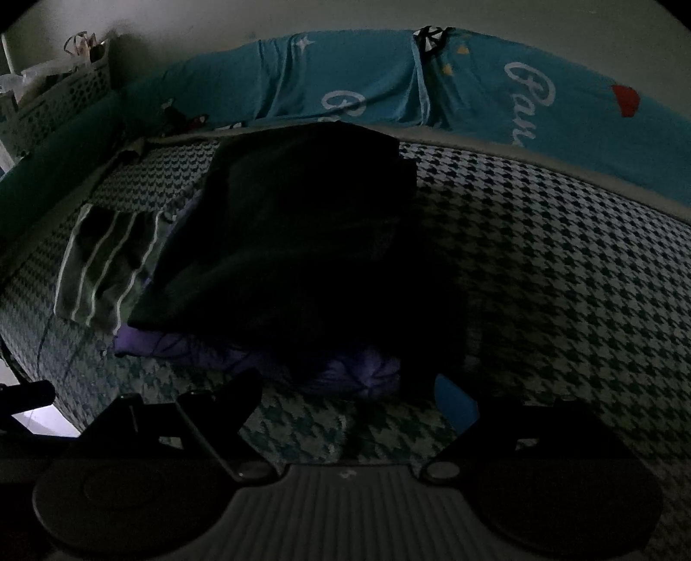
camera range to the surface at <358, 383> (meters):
0.190
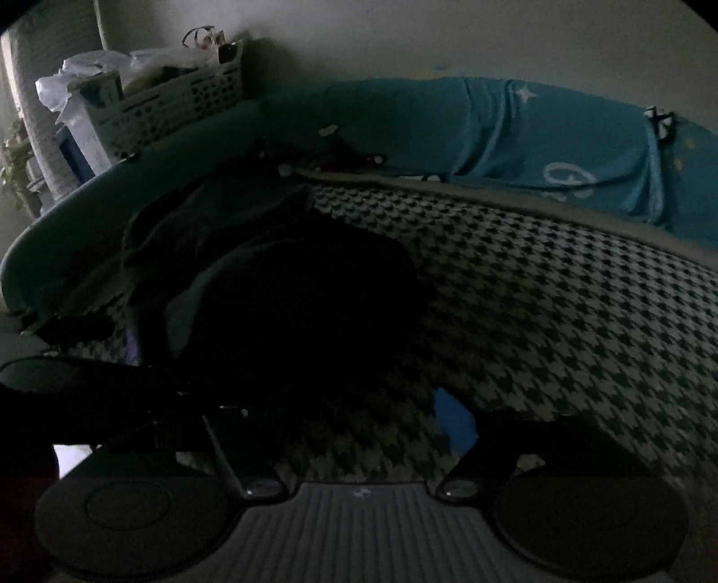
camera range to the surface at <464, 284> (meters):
0.314
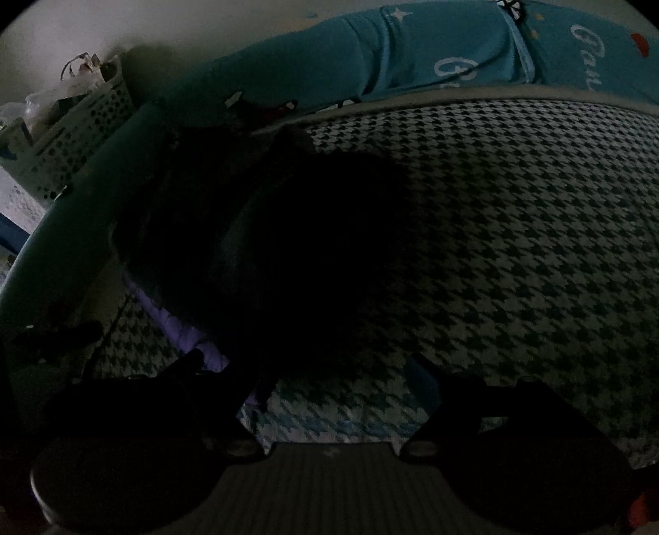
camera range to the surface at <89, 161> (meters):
0.378
